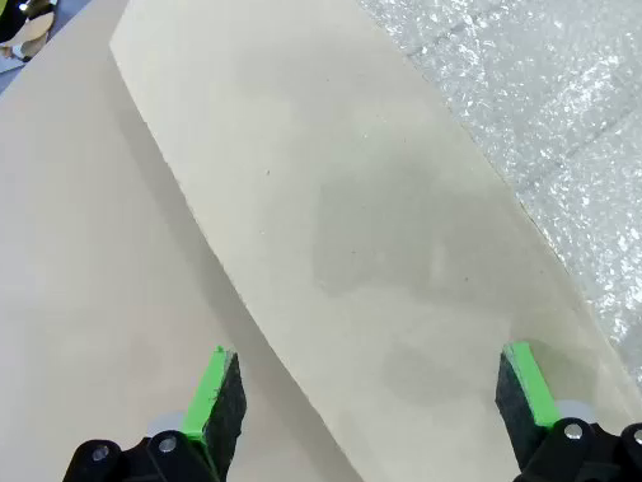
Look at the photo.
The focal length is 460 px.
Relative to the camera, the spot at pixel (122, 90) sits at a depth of 28.2 cm.
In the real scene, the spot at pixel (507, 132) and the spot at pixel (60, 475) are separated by 37.8 cm, point to point.
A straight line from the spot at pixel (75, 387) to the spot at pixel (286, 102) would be 24.1 cm long.
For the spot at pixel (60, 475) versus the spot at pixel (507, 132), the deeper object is the spot at pixel (60, 475).
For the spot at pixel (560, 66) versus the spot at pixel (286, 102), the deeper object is the spot at pixel (560, 66).
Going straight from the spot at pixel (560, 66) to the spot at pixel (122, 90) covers 27.5 cm.
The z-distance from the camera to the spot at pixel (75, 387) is 27.5 cm.
